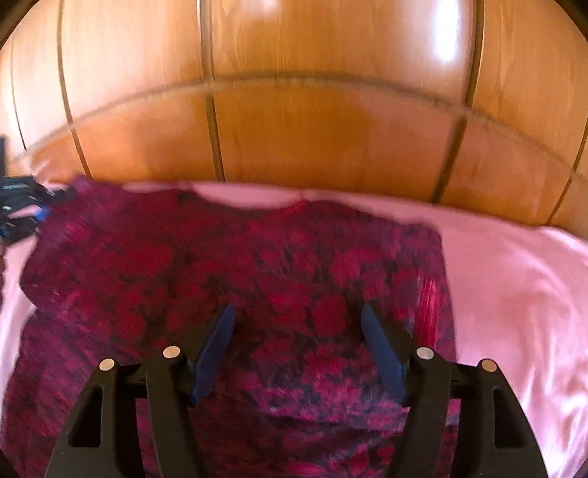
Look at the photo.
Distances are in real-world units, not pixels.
* **line length the spot at x=207, y=242 to the spot at x=203, y=345:** 0.12 meters.
* **est. distance the spot at x=399, y=429 to the spot at x=236, y=236:** 0.18 meters.
* **nearer to lens (the spot at x=376, y=432 / the spot at x=207, y=242):** The spot at x=376, y=432.
* **the spot at x=167, y=293 z-depth:** 0.15 meters.
* **larger camera distance the spot at x=399, y=429 or the spot at x=236, y=236:** The spot at x=236, y=236.
* **the spot at x=307, y=174 to the spot at x=203, y=345 depth separation:** 0.33 meters.
* **3D dist the spot at x=167, y=293 to the spot at x=376, y=432:** 0.16 meters.
